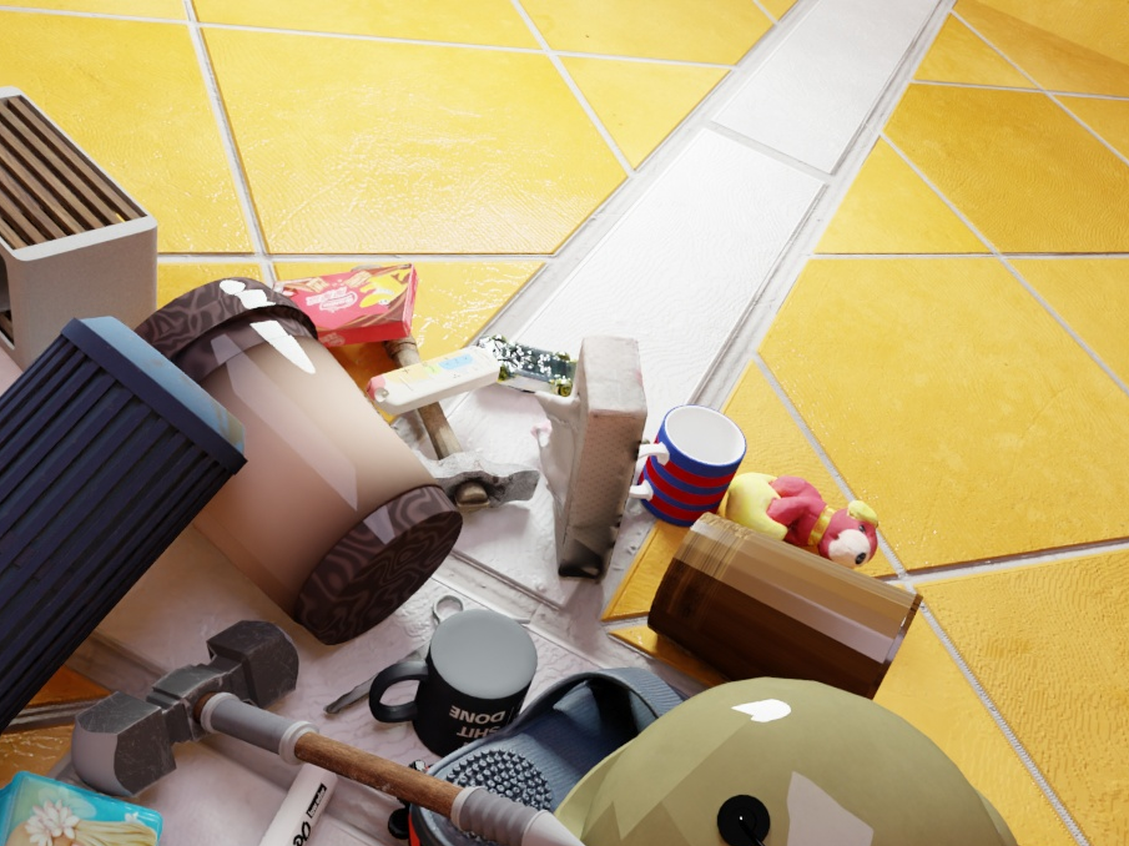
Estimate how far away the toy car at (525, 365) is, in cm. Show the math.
Opposite edges: (475, 345), (574, 373)
Physical span ≈ 9.5 cm
Span in the image = sqrt((574 - 475)^2 + (373 - 345)^2) = 103 px
Focal length ≈ 1140 px
Distance = focal length * physical span / span in the image = 1140 * 9.5 / 103 = 105.1 cm
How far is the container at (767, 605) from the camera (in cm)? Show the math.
Opposite edges: (664, 572), (893, 661)
Physical span ≈ 18.2 cm
Span in the image = sqrt((893 - 664)^2 + (661 - 572)^2) = 246 px
Distance = focal length * physical span / span in the image = 1140 * 18.2 / 246 = 84.3 cm
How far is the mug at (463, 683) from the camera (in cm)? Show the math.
Opposite edges: (381, 722), (509, 618)
Physical span ≈ 10.9 cm
Span in the image = sqrt((509 - 381)^2 + (722 - 618)^2) = 165 px
Distance = focal length * physical span / span in the image = 1140 * 10.9 / 165 = 75.3 cm
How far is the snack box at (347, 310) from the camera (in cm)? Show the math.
Opposite edges: (280, 292), (417, 277)
Physical span ≈ 12.2 cm
Span in the image = sqrt((417 - 280)^2 + (292 - 277)^2) = 138 px
Distance = focal length * physical span / span in the image = 1140 * 12.2 / 138 = 100.8 cm
